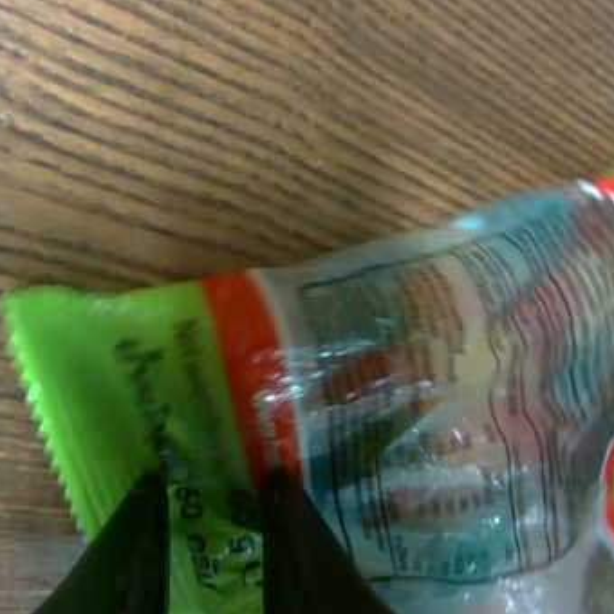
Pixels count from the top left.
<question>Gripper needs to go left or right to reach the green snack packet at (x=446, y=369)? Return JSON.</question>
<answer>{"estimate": "right"}</answer>
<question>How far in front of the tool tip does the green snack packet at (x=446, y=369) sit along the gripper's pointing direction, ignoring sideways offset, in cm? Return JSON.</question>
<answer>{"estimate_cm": 1.7}</answer>
